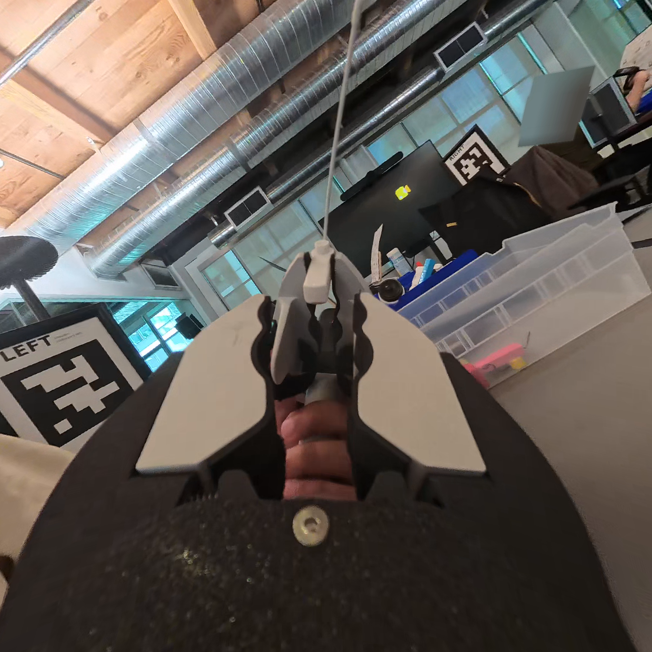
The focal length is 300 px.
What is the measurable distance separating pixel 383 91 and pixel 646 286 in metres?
5.61

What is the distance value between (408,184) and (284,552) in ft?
13.87

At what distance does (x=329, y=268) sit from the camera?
0.15m

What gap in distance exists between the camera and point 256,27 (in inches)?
89.80

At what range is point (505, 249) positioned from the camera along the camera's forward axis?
1.646 feet

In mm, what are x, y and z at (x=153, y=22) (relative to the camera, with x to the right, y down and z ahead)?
(-1350, -2374, 2217)

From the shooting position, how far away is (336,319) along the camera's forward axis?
19.2cm

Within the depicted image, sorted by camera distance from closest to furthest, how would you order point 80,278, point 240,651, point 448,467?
point 240,651 < point 448,467 < point 80,278

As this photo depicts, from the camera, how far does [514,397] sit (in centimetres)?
30.4

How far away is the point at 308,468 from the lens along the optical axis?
0.18m

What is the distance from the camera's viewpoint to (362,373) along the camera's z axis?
10.5 centimetres

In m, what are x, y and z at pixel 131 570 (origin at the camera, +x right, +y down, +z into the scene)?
(-0.029, 0.036, 0.044)

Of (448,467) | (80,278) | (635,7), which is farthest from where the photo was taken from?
(635,7)

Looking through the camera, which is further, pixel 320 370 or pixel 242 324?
pixel 320 370

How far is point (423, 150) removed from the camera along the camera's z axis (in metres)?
3.67

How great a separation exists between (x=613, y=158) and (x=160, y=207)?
401.6 centimetres

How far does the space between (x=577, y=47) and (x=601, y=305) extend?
681.7 centimetres

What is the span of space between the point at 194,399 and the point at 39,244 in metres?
1.92

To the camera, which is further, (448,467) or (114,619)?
(448,467)

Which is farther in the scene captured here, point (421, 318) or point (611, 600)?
point (421, 318)

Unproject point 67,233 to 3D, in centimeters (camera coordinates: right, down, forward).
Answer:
(-244.8, -88.1, 270.5)

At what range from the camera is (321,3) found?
7.511ft

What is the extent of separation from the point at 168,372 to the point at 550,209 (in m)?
3.03
